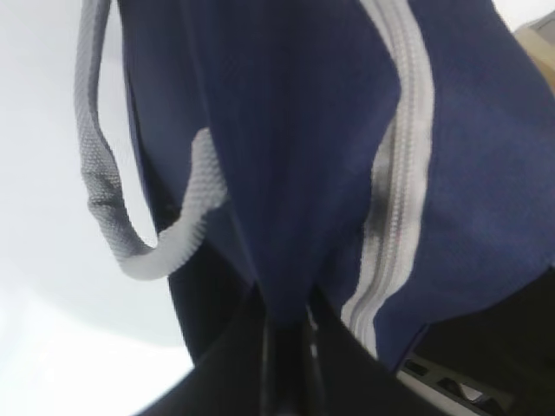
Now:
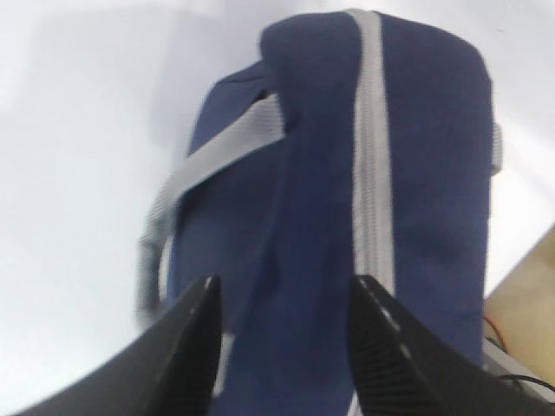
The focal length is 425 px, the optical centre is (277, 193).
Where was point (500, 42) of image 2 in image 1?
out of view
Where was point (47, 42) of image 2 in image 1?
out of view
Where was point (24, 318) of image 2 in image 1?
out of view
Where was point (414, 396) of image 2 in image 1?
on the gripper
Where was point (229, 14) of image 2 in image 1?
out of view
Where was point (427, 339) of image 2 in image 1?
on the gripper
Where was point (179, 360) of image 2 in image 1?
on the gripper
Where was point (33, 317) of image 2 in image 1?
out of view
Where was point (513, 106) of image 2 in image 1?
out of view
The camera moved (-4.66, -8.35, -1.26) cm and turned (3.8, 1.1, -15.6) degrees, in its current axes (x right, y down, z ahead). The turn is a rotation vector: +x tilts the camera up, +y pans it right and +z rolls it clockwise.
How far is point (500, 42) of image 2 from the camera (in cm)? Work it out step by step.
Match in image 1: out of view, so can't triangulate
Estimated depth ≈ 44.4 cm
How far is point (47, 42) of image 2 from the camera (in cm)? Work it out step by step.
Match in image 1: out of view, so can't triangulate
Estimated depth ≈ 36.9 cm
